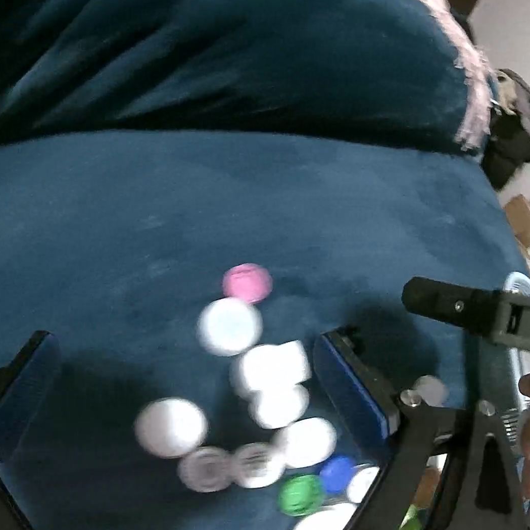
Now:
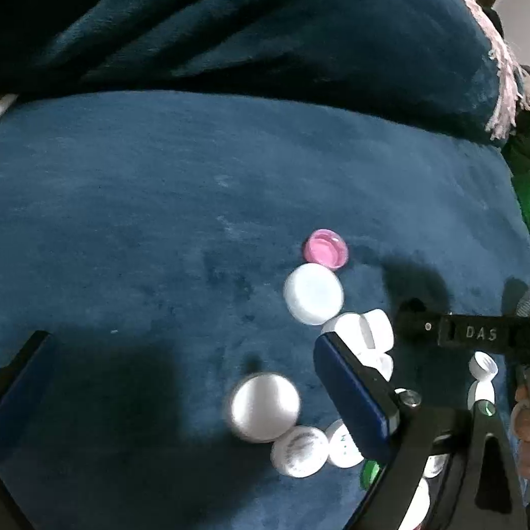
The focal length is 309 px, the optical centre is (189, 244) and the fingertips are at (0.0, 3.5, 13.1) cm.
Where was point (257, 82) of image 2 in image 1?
[198, 117]
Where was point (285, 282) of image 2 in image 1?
[199, 317]
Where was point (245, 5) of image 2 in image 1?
[177, 46]
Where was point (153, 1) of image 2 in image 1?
[91, 51]
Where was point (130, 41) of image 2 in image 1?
[73, 90]
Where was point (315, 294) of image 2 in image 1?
[227, 328]
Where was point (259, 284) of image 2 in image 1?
[174, 318]
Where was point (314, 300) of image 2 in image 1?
[225, 333]
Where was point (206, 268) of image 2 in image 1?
[126, 303]
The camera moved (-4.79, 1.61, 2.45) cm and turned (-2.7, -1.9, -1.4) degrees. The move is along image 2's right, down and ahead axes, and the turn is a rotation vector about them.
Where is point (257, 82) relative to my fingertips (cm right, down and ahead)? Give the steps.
In image 1: (198, 117)
Lens distortion: too large to triangulate
Depth ≈ 28.8 cm
Right of the camera ≈ 7.2 cm
Down from the camera ≈ -17.1 cm
From the fingertips = (right, down, depth) - fingertips = (7.2, -17.1, 28.8) - (0.0, 3.5, 13.1) = (7.2, -20.6, 15.7) cm
Would the fingertips close on that exact spot? no
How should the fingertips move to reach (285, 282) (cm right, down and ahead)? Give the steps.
In image 1: (199, 317)
Lens distortion: small
Without the rotation = (199, 317) rotated by (2.7, 1.9, 1.4) degrees = (208, 302)
Disparity in x = 208 - 285 = -77 px
Pixels from centre = 208 - 189 = 19 px
Depth = (focal length * move right - pixels from centre * move ahead) / disparity = (309 * (-4.79) - 19 * 2.45) / (-77) = (-1480.11 - 46.55) / (-77) = -1526.66 / (-77) = 19.8 cm
Right of the camera ≈ 6.5 cm
Down from the camera ≈ 2.5 cm
From the fingertips = (right, down, depth) - fingertips = (6.5, 2.5, 19.8) - (0.0, 3.5, 13.1) = (6.5, -1.0, 6.7) cm
Would the fingertips close on that exact spot? no
